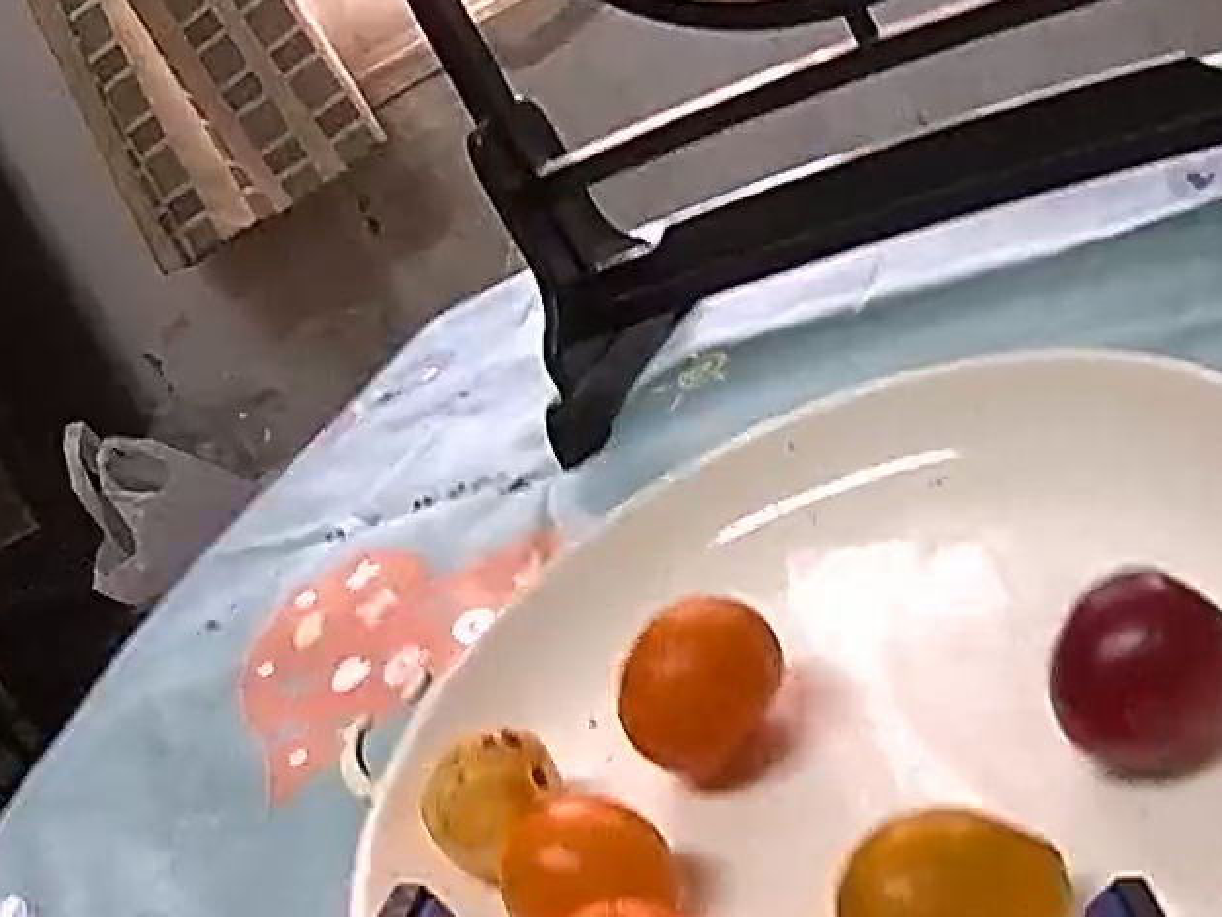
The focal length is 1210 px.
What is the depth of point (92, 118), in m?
1.078
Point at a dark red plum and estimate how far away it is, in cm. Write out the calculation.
Location: (1142, 671)
Edges: (1148, 567), (1148, 779)
Span in the image = 779 − 567 = 212 px
True span ≈ 4.2 cm
Depth = focal length × true span ÷ span in the image = 1210 × 4.2 ÷ 212 = 24.0 cm
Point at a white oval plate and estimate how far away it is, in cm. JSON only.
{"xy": [988, 436], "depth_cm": 34.9}
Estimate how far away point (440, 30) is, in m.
0.475
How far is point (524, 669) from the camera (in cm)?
35.5
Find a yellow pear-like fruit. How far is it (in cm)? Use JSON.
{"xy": [491, 779], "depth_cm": 29.0}
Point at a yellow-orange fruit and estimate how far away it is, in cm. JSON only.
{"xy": [949, 912], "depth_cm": 19.8}
